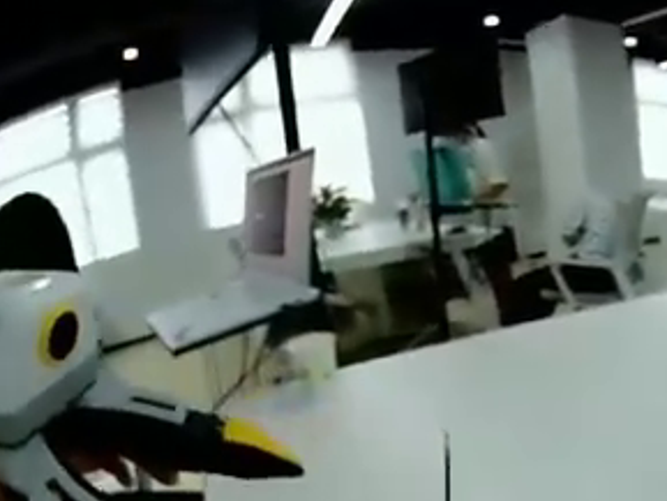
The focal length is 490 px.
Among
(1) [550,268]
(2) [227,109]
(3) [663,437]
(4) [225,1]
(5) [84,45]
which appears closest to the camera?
(3) [663,437]

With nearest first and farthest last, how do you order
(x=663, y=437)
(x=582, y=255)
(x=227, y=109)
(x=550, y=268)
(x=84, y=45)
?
(x=663, y=437) < (x=582, y=255) < (x=550, y=268) < (x=84, y=45) < (x=227, y=109)

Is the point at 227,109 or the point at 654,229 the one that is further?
the point at 227,109

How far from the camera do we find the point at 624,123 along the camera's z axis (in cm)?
367.3

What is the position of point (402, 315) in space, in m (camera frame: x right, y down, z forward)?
(0.413, 0.387, 2.886)

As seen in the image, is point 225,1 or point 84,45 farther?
point 84,45

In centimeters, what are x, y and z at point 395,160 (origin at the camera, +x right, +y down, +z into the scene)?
(56.2, -86.6, 460.0)

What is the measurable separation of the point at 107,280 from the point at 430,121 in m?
3.469

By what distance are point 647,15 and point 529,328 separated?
4.040 m

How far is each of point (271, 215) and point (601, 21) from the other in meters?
4.030

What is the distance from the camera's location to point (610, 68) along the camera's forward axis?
3.583 metres

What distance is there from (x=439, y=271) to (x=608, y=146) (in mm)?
2687

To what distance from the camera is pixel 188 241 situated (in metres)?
4.338

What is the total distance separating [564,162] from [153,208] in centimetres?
360.0

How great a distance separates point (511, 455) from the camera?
43.4cm

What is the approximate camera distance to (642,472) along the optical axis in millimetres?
351

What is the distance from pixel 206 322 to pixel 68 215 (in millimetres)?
4061

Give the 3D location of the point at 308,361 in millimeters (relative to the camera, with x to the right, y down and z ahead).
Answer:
(-36, 150, 659)

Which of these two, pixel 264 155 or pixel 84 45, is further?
pixel 264 155

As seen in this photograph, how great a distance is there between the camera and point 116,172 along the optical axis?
418.1 cm

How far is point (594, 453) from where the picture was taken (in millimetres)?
402

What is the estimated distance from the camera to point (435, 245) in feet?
6.311

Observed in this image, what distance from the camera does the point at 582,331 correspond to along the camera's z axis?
0.742 m
